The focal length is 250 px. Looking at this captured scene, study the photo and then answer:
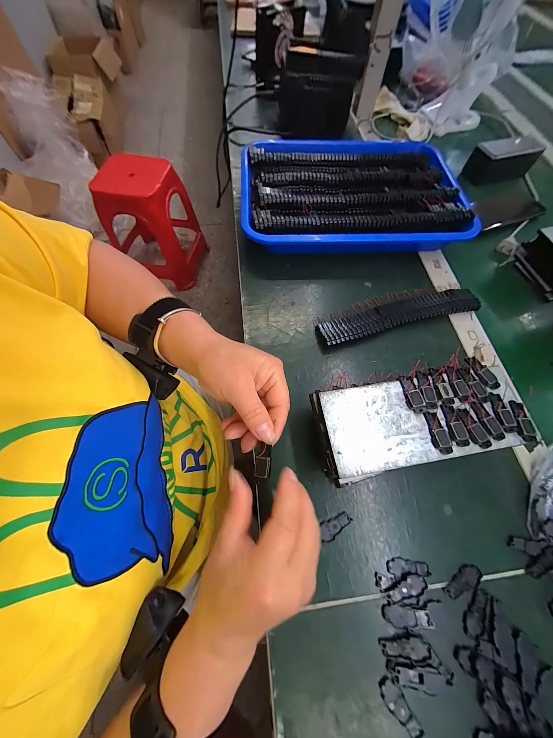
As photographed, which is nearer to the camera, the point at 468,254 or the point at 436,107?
the point at 468,254

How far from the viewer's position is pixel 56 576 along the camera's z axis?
0.541 feet

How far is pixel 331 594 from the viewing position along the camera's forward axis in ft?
0.760

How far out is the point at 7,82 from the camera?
4.632 ft

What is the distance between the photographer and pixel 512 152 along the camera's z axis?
1.591 feet

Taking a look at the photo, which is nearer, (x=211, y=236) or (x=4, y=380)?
(x=4, y=380)

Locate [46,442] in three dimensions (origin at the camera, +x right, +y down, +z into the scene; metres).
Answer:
(-0.153, 0.049, 0.169)

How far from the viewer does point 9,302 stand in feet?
0.553

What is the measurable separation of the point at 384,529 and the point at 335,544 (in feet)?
0.171

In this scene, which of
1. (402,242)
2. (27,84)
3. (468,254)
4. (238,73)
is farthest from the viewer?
(27,84)

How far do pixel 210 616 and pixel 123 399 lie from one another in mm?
171

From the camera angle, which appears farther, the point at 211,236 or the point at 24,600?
the point at 211,236

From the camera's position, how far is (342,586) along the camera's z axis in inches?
9.28

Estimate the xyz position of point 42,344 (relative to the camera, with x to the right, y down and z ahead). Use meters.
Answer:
(-0.165, -0.017, 0.180)

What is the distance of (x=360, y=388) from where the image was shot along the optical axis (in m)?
0.254

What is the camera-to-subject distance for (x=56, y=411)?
17.4 centimetres

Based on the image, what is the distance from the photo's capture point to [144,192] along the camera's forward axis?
1.035m

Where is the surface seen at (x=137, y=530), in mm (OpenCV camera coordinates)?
(-115, 133, 210)

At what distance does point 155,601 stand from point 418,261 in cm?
53.5

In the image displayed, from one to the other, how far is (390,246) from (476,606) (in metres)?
0.439

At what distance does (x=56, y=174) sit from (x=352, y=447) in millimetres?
2098

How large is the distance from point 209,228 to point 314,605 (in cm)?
187.3

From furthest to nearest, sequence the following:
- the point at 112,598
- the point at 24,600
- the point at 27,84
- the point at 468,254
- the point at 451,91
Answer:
the point at 27,84 > the point at 451,91 > the point at 468,254 > the point at 112,598 > the point at 24,600
